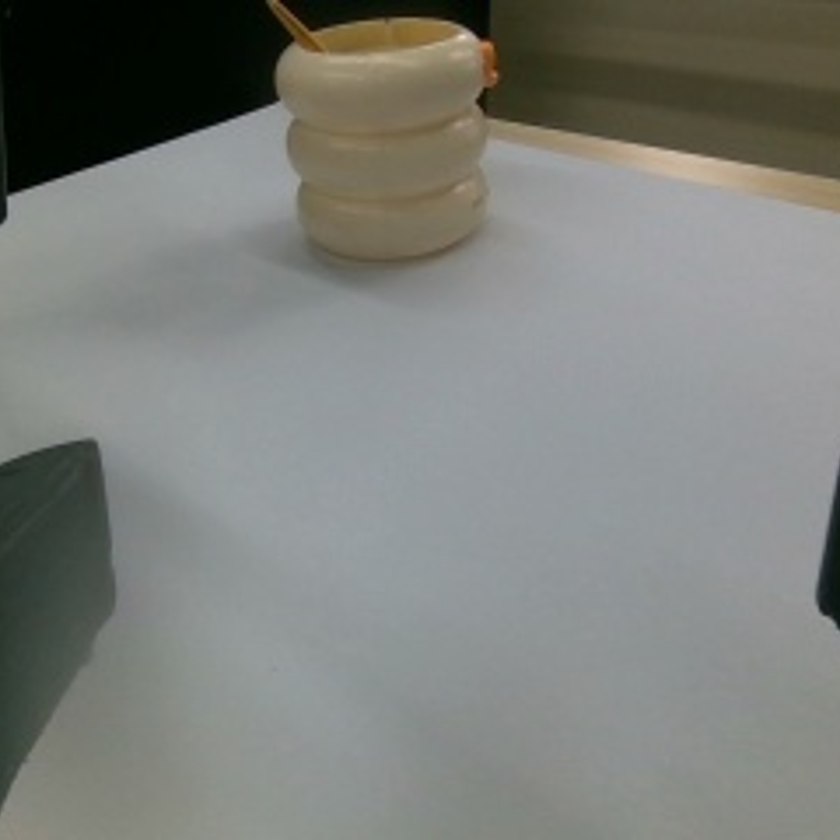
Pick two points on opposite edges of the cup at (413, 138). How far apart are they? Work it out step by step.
Real size ≈ 9.6 cm
Edges: (288, 138), (484, 138)
Size in the image = 484 − 288 = 196 px
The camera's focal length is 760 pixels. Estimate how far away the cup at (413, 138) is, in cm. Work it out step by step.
Depth = focal length × real size ÷ size in the image = 760 × 9.6 ÷ 196 = 37.2 cm
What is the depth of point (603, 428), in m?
0.27
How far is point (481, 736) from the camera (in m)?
0.18
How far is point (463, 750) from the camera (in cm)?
17.8
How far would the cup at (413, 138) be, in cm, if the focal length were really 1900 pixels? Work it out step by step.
Depth = focal length × real size ÷ size in the image = 1900 × 9.6 ÷ 196 = 93.1 cm
